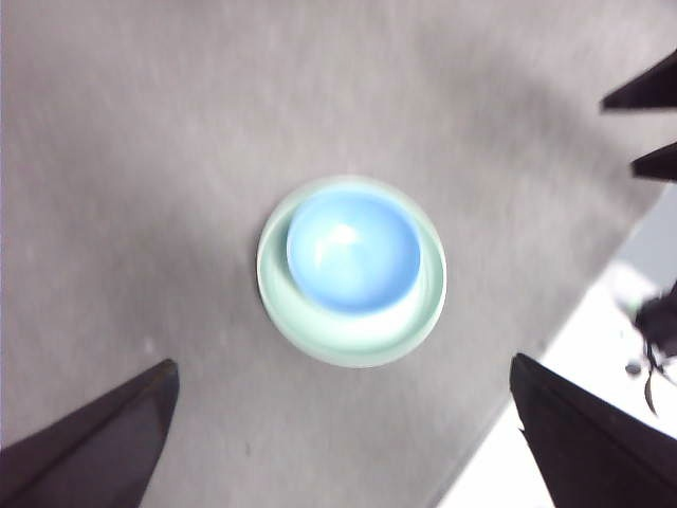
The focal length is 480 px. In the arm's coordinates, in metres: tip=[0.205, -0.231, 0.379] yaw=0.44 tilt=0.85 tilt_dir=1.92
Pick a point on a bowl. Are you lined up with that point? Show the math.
Bowl: pixel (351, 249)
Where the gripper would land if lowered vertically: (309, 473)
Offset right in the picture: about 0.039 m
Offset up in the picture: about 0.226 m
Picture right, in the arm's axes = (cos(yaw), sin(yaw)) = (cos(0.44), sin(0.44)) = (0.905, 0.426)
Picture up, in the arm's axes = (-sin(yaw), cos(yaw)) = (-0.426, 0.905)
Move = offset right * picture right + offset up * picture up = 0.039 * (0.905, 0.426) + 0.226 * (-0.426, 0.905) = (-0.061, 0.221) m
Goal = tip + move = (0.205, -0.231) + (-0.061, 0.221) = (0.144, -0.010) m
Distance to move = sqrt((-0.061)^2 + 0.221^2) = 0.229 m
Lined up (within 0.02 m)? 0.229 >= 0.02, so no
